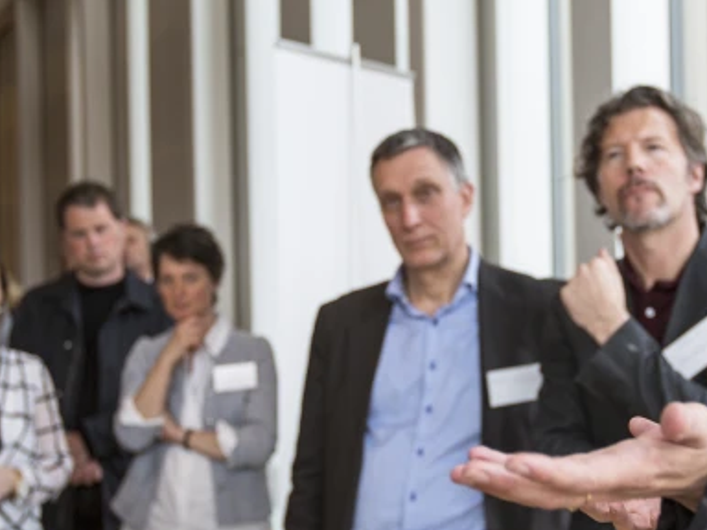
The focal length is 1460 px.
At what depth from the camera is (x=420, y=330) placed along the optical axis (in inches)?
128

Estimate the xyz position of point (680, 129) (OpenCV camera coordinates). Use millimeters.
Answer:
(697, -288, 3079)

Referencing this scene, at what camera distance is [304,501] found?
3315 millimetres

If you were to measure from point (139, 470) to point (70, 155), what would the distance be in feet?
27.5

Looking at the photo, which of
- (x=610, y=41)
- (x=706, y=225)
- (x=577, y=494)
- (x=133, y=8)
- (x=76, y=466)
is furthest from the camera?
(x=133, y=8)

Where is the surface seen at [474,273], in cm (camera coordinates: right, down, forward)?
(27, 2, 330)

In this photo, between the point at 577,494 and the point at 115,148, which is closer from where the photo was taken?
the point at 577,494

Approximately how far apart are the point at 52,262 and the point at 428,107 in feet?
33.9

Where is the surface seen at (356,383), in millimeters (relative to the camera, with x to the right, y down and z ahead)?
(7, 261, 3224)

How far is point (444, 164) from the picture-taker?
11.2 ft

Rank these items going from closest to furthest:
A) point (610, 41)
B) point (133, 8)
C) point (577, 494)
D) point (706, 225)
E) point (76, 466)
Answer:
point (577, 494)
point (706, 225)
point (610, 41)
point (76, 466)
point (133, 8)

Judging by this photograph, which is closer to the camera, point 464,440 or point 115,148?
point 464,440

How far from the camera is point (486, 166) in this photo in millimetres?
5562

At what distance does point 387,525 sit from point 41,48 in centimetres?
1222

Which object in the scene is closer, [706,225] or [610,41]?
[706,225]

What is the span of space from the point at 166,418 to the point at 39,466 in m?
0.39

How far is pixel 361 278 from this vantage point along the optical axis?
4.12 meters

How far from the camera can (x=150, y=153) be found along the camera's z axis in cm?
1072

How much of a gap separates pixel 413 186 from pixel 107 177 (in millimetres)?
8842

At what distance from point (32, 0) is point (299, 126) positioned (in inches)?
446

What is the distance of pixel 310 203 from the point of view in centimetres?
401

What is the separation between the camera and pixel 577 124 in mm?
4697

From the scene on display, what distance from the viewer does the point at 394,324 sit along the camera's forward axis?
3.30m
